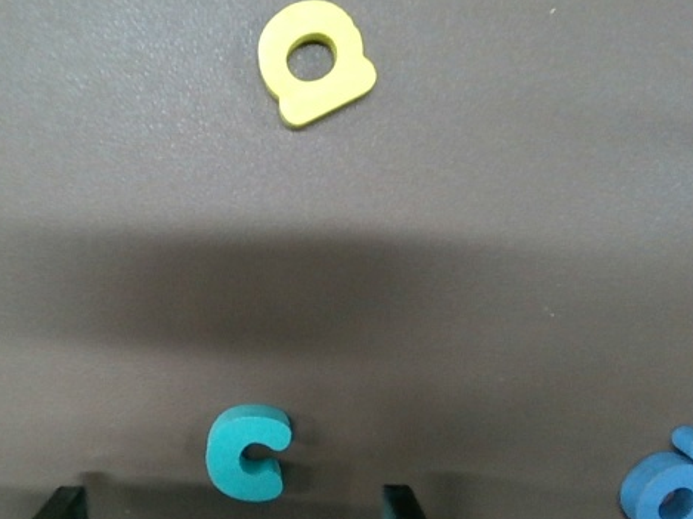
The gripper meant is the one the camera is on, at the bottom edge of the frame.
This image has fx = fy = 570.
<question>gripper to the blue round letter at column 680, row 488 move?? left right up down fwd back
A. 0.129 m right, then 0.004 m up, then 0.001 m forward
B. 0.129 m left, then 0.004 m up, then 0.001 m forward</question>
<answer>A</answer>
